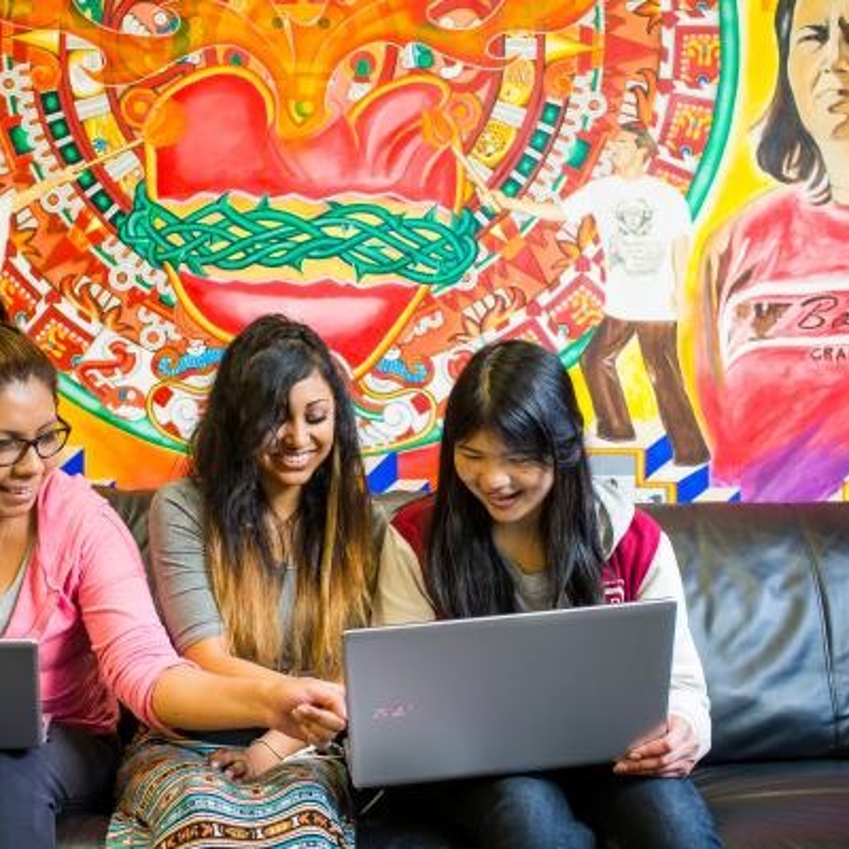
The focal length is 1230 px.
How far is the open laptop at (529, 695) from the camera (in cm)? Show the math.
Endpoints: (347, 711), (670, 678)
Real span: about 36.6 cm
Span in pixels = sqrt((670 - 347)^2 + (711 - 678)^2) = 325 px
Depth = focal length * real span / span in pixels = 1230 * 36.6 / 325 = 138.5 cm
